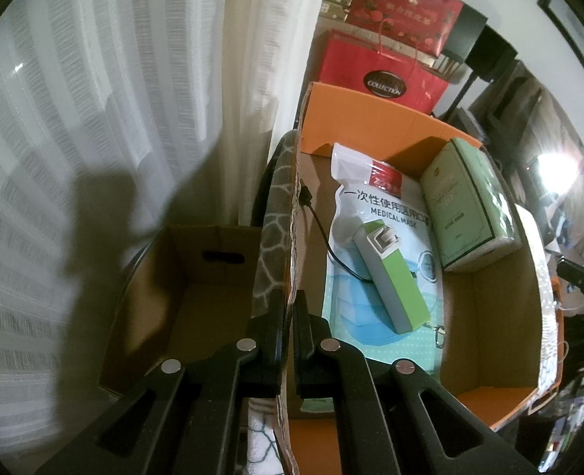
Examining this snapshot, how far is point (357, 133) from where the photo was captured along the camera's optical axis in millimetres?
243

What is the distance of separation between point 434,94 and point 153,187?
669 mm

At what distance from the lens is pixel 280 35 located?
0.172 meters

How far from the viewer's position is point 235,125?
0.921 ft

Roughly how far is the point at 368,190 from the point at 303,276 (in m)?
0.115

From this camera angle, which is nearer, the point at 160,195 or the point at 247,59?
the point at 247,59

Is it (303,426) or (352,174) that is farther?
(352,174)

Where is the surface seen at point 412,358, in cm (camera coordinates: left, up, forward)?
(-10.7, -10.8, 17.7)

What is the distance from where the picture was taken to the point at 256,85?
0.226 m

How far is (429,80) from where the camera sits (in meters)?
0.435

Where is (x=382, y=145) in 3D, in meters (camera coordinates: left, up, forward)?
(-0.104, 0.105, 0.251)

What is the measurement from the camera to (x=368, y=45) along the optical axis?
0.407m

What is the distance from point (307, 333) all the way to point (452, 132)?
0.271 m

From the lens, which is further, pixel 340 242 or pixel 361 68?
pixel 361 68

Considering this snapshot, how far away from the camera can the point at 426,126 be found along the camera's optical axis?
219mm

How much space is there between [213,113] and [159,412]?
296mm

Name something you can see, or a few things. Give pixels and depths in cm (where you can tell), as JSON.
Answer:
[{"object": "green power bank", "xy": [392, 282], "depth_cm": 17.8}, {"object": "medical mask pack", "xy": [382, 216]}, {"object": "green carton", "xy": [470, 207], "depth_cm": 18.7}, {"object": "orange cardboard box", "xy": [494, 336]}]

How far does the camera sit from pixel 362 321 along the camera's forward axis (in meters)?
0.183
